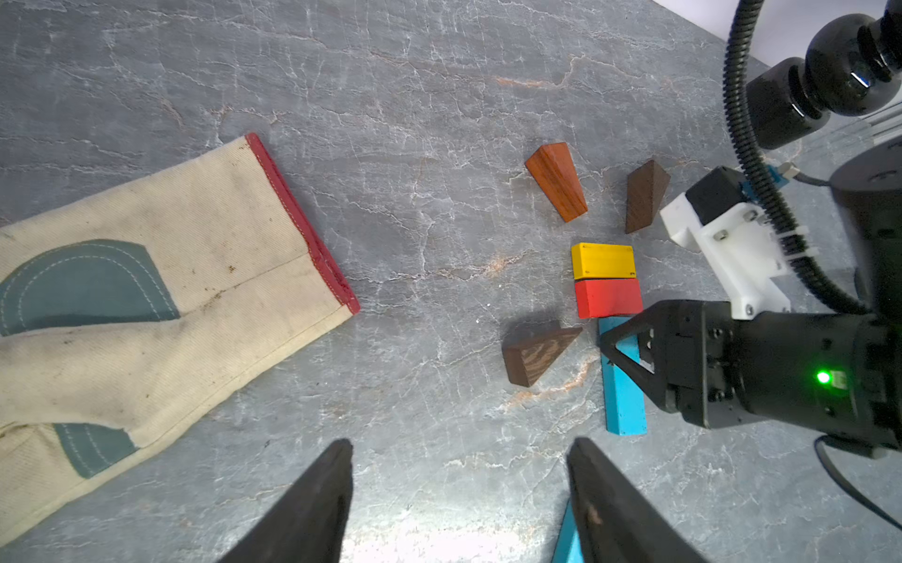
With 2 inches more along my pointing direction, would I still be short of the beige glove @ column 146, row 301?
Yes.
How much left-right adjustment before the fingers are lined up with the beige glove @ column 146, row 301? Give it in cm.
Left: 17.5 centimetres.
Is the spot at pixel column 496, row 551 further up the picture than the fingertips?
No.
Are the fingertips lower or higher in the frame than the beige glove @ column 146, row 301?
Lower.
